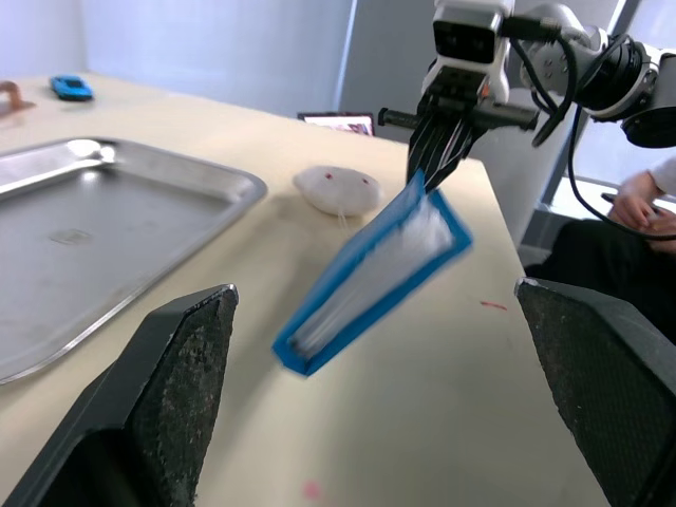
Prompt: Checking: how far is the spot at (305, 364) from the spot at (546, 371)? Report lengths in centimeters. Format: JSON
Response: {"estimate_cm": 11.1}

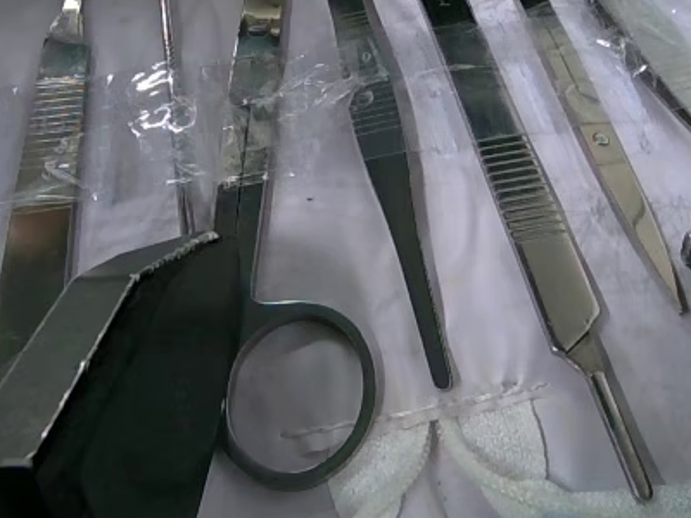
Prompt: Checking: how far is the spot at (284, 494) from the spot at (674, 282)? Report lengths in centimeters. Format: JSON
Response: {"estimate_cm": 6.4}

